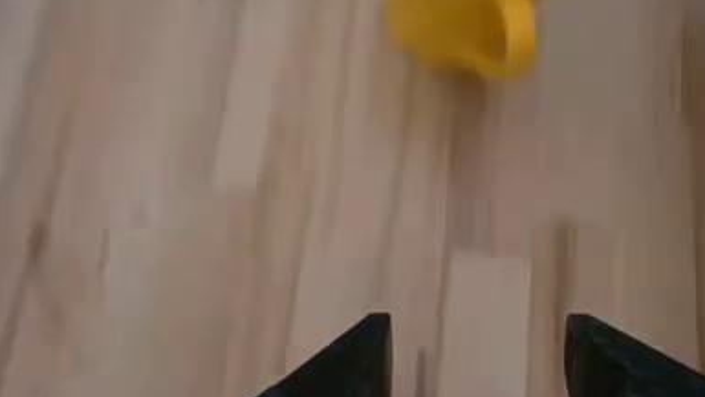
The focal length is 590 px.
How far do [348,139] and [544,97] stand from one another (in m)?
0.11

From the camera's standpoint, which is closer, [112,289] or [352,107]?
[112,289]

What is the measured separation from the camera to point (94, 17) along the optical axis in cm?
31.2

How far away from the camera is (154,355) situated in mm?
264

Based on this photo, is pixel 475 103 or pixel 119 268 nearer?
pixel 119 268

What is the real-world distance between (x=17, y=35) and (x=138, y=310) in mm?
144

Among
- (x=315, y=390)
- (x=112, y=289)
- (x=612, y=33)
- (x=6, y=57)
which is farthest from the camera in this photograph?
(x=612, y=33)

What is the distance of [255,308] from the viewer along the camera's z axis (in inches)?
10.73

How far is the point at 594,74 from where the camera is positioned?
12.77 inches

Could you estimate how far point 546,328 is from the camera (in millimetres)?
277

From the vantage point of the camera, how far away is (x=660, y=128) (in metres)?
0.32

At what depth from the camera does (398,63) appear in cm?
31.7

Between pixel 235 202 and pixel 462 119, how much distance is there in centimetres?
12.1

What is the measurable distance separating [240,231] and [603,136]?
0.20 meters

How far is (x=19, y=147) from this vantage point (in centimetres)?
28.9

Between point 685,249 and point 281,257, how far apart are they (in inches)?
8.29

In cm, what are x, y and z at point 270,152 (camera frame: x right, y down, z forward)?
(-3.8, -2.2, 29.6)

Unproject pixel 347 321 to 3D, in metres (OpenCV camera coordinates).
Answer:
(-0.002, 0.057, 0.273)

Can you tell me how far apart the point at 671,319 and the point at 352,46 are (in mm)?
218

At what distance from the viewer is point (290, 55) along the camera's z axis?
1.029ft

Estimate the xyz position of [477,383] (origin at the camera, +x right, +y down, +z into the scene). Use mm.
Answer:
(58, 86, 267)

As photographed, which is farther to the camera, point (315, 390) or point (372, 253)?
point (372, 253)

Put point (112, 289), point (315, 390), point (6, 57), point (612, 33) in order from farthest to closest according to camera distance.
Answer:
point (612, 33)
point (6, 57)
point (112, 289)
point (315, 390)
